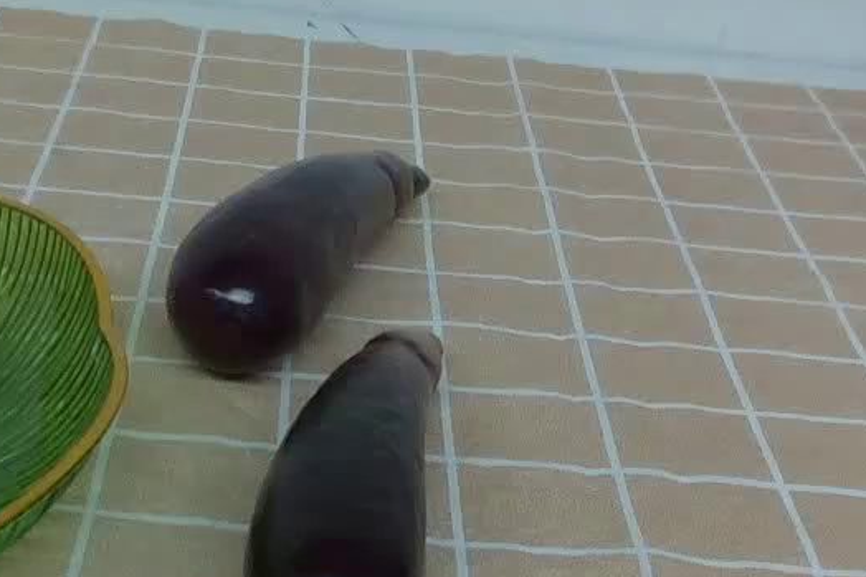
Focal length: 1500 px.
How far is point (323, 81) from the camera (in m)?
0.656
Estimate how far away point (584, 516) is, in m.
0.407
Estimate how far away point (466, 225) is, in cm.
55.2
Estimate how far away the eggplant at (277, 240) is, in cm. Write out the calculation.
True size ~ 4.3 cm
Edges: (226, 199), (338, 289)
Apparent size = sqrt((338 - 226)**2 + (289 - 199)**2) = 144 px
Distance from the camera = focal length * true size / apparent size = 1500 * 4.3 / 144 = 44.8 cm
